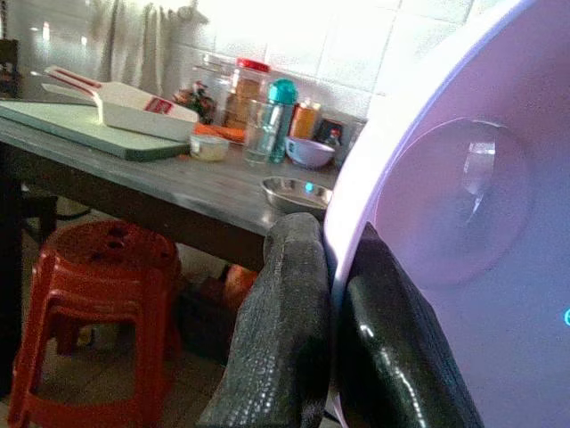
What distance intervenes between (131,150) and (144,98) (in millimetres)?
240

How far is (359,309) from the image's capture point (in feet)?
0.20

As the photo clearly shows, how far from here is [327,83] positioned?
1.14m

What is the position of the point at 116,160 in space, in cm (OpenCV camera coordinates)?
(-29.8, -8.5, 63.1)

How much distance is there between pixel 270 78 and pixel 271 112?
1.323ft

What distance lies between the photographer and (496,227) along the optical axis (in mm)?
141

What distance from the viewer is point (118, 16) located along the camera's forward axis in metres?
1.23

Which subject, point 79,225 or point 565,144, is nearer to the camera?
point 565,144

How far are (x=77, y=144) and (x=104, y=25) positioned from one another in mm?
798

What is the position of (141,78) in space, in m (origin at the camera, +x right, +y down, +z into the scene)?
(-0.506, -0.457, 1.259)

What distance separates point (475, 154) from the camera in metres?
0.13

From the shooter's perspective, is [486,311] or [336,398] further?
[486,311]

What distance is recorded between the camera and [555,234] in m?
0.14

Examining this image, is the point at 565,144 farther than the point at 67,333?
No

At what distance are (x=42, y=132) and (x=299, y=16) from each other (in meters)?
0.80

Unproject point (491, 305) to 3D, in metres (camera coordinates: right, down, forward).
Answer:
(0.083, 0.039, 0.144)

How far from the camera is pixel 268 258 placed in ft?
0.24

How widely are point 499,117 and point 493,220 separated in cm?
4.1

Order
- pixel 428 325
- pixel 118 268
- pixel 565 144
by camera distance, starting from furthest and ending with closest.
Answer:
pixel 118 268 → pixel 565 144 → pixel 428 325

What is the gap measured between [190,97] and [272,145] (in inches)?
14.78

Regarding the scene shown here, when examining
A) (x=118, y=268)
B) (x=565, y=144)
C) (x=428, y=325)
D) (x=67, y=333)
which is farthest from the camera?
(x=67, y=333)

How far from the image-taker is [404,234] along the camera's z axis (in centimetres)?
13.1

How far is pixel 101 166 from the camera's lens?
584 millimetres
